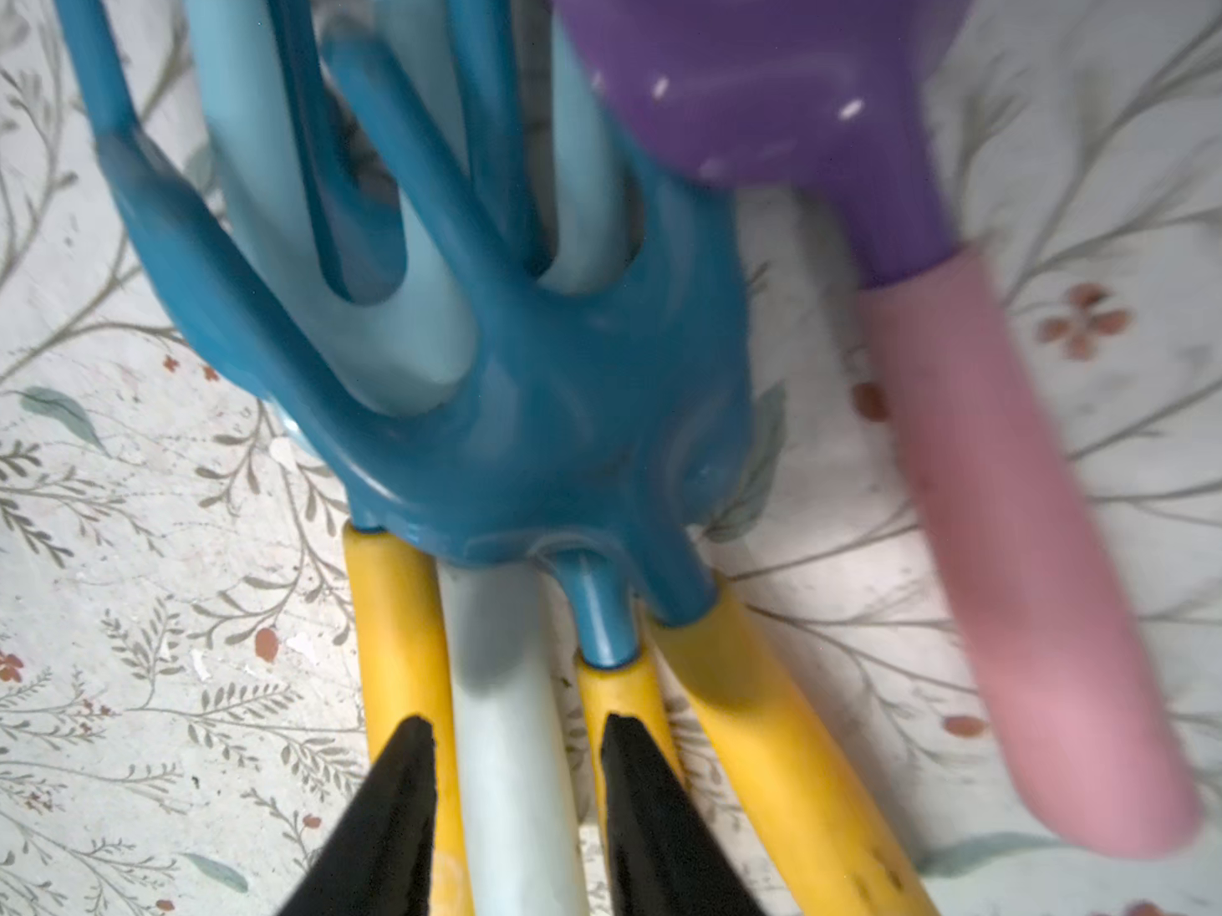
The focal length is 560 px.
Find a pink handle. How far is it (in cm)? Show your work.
Pixel: (1043, 615)
Endpoints: (914, 278), (1133, 856)
Span in pixels = sqrt((1133 - 914)^2 + (856 - 278)^2) = 618 px
Real span ≈ 10.9 cm
Distance = focal length * real span / span in pixels = 560 * 10.9 / 618 = 9.9 cm
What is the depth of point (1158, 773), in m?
0.099
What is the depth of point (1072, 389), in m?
0.103
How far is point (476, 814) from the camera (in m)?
0.108
